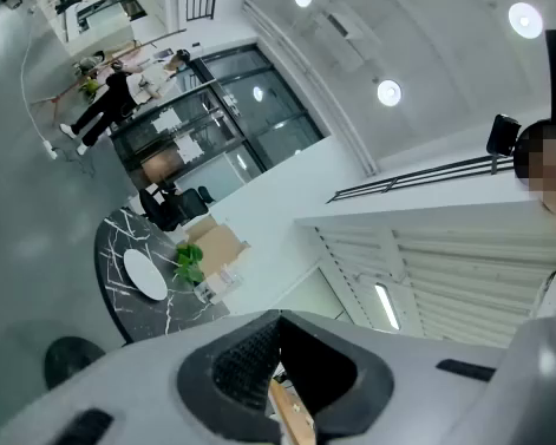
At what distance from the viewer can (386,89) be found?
9.106 ft

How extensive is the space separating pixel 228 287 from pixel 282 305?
3.391 metres

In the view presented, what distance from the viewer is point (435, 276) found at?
1.855m

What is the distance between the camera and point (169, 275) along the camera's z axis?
547mm

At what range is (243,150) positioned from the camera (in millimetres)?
3760

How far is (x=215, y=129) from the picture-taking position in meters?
3.558

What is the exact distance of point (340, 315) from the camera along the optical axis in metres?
4.246

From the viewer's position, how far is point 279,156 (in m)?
3.977

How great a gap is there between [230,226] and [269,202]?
2.980ft

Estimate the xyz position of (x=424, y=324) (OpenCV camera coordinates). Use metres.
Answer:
(2.646, 1.836, 2.420)

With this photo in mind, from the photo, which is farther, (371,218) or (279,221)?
(279,221)

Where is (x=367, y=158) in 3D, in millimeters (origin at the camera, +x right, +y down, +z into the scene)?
(2196, -1567, 3968)

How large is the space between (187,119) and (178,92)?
744 mm

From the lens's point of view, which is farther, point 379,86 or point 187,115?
point 187,115

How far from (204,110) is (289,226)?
3221mm

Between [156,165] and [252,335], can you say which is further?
[156,165]

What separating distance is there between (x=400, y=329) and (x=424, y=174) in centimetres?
276.7

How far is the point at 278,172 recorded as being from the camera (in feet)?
11.928

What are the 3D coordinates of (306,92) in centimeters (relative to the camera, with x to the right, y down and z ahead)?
(69.9, -321.4, 381.2)

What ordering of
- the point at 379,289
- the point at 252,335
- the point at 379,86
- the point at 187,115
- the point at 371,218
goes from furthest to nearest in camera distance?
the point at 187,115, the point at 379,86, the point at 379,289, the point at 371,218, the point at 252,335

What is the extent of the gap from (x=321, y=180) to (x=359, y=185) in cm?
84.8

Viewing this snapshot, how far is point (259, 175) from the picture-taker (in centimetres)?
385.7

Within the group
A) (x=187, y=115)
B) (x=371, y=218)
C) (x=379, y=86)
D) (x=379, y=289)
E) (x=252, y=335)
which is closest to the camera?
(x=252, y=335)
